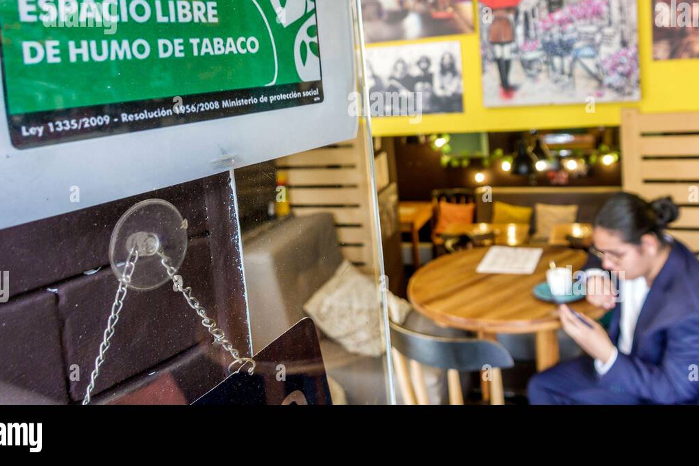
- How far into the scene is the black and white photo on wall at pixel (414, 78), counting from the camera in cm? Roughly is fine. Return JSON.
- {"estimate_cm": 429}
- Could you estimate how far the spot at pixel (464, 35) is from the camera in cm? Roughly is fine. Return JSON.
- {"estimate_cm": 416}
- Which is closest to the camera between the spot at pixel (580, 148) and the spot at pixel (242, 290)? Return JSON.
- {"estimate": "spot at pixel (242, 290)"}
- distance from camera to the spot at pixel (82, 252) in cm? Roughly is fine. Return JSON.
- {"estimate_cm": 96}
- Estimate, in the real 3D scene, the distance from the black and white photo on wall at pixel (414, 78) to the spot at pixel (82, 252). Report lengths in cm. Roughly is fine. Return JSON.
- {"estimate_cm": 339}
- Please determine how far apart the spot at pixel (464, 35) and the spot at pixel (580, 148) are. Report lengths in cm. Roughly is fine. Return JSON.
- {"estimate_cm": 127}
